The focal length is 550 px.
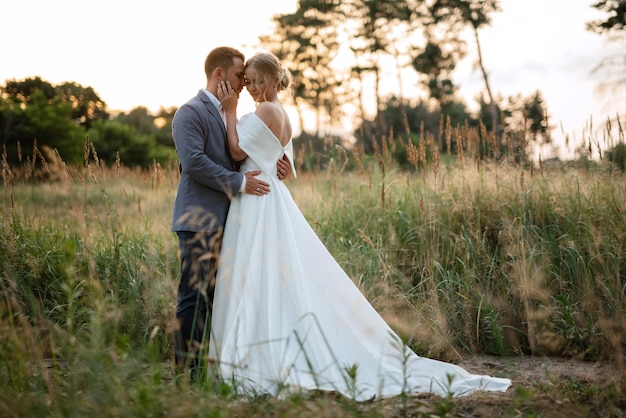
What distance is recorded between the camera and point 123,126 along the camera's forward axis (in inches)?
963

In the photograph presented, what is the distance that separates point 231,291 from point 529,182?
360 centimetres

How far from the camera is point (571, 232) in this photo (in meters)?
4.95

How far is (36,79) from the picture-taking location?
21.7 meters

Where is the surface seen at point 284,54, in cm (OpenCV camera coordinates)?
(-165, -896, 3162)

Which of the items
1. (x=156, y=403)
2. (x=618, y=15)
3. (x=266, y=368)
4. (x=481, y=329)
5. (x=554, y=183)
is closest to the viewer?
(x=156, y=403)

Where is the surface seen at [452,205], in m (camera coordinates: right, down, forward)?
(1.41, -0.04, 5.51)

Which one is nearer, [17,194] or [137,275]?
[137,275]

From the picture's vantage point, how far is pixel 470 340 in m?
4.46

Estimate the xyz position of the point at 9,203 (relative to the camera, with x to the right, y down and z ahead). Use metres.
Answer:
(-2.99, -0.05, 5.38)

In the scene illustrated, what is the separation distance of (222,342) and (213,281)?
1.42 feet

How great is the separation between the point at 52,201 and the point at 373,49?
21.8 metres

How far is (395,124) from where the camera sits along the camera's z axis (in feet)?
81.6

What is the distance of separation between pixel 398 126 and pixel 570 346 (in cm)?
2076

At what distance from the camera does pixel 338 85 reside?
29953 millimetres

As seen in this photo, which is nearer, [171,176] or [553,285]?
[553,285]

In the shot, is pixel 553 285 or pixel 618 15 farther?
pixel 618 15

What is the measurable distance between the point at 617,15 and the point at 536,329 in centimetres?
494

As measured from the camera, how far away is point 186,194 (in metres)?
3.73

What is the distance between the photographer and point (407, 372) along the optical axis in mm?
3383

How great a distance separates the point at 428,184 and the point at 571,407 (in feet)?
11.0

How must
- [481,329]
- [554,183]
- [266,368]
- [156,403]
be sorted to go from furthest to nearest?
[554,183] → [481,329] → [266,368] → [156,403]

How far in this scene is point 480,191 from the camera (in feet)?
18.4
